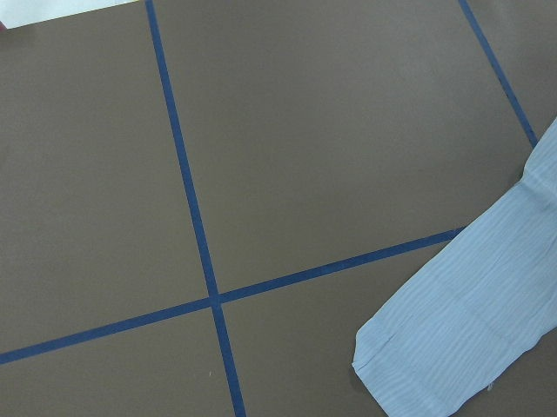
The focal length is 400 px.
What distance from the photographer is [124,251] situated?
0.43 m

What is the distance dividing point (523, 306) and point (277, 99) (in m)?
0.35

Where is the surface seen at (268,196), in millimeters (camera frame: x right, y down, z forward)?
(-12, -16, 454)

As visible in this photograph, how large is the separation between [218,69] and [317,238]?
0.24 metres

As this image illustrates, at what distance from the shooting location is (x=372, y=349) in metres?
0.40

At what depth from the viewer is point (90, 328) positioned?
0.41 meters

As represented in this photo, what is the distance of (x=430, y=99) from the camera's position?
49.2 cm

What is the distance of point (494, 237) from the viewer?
44.0cm

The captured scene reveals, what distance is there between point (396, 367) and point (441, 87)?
0.33 metres

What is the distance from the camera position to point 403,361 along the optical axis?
40.0 cm

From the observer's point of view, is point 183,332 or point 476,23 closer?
point 183,332

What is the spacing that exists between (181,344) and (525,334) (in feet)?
1.14

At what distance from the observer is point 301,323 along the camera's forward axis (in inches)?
16.28

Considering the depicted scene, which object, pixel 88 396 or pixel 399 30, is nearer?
pixel 88 396

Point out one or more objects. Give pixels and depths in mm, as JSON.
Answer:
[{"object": "cuff", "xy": [396, 367], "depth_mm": 399}]

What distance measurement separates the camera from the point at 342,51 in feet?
1.68

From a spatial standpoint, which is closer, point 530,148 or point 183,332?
point 183,332

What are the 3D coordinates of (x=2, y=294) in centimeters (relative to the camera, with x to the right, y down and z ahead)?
(-28.9, 8.8, 42.0)
